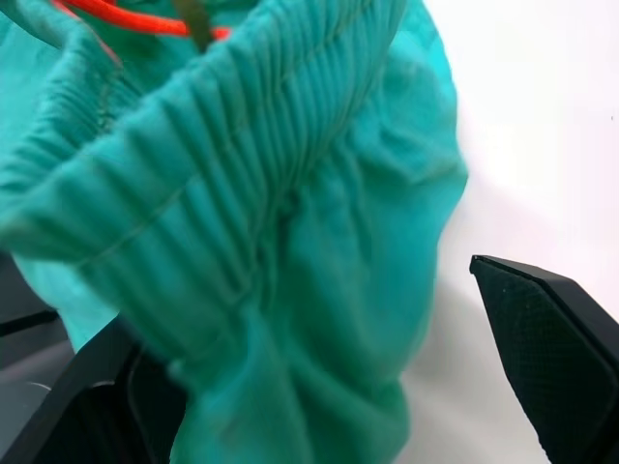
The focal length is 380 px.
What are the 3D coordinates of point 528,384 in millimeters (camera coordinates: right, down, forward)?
(46, 32, 78)

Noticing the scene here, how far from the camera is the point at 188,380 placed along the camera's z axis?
0.230 feet

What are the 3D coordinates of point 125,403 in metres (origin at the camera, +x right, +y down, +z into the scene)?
(-0.029, 0.028, 0.061)

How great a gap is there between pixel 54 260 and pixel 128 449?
0.033m

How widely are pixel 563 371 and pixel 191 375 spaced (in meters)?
0.067

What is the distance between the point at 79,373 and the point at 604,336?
8.6cm

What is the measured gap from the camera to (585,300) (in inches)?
2.79

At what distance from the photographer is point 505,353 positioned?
0.087 m

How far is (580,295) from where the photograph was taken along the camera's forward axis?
0.072m

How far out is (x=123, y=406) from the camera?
0.061 meters

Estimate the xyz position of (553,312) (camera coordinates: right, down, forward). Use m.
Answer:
(0.046, 0.015, 0.070)

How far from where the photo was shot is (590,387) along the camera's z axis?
62mm

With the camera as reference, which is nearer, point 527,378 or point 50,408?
point 50,408

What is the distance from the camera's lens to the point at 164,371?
0.069 meters

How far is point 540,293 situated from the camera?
0.074 m

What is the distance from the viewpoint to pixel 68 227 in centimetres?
6.1

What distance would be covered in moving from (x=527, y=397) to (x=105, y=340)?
8.3cm

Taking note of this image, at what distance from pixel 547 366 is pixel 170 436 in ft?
0.235
